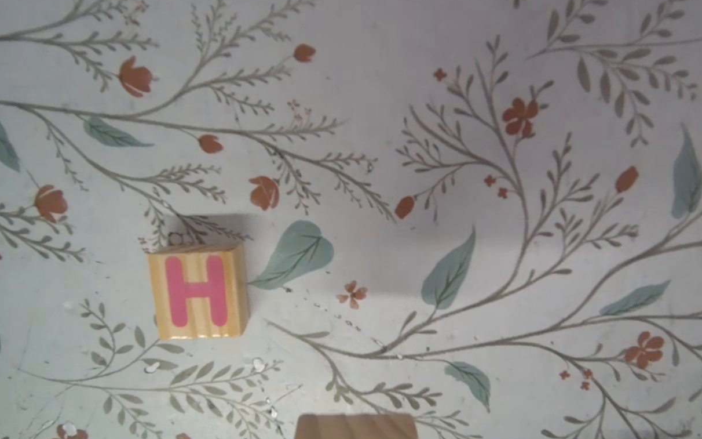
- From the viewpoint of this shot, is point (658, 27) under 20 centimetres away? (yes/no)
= Yes.
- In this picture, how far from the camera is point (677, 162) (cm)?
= 14.7
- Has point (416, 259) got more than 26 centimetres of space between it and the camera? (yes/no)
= No.
